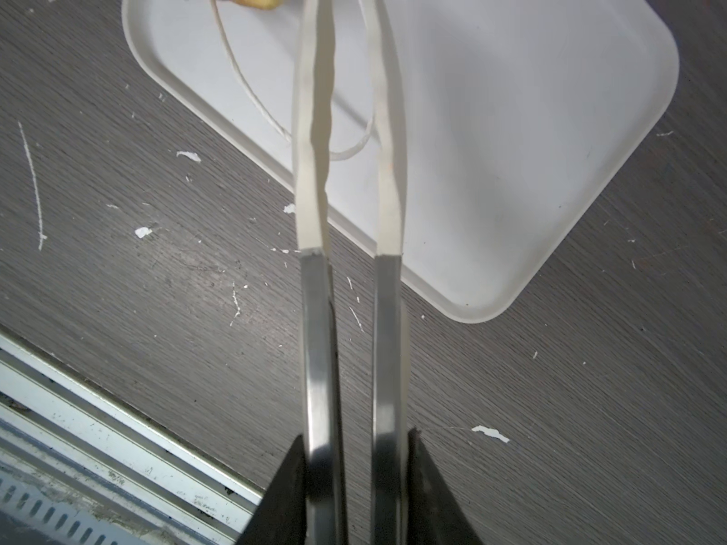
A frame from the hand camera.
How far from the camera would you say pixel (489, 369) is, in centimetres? 24.7 centimetres
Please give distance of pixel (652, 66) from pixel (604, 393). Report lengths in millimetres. 229 millimetres
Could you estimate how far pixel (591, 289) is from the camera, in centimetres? 24.1 centimetres
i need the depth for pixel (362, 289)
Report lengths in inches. 9.0 inches
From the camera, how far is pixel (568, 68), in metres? 0.209 metres
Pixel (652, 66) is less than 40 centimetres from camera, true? yes
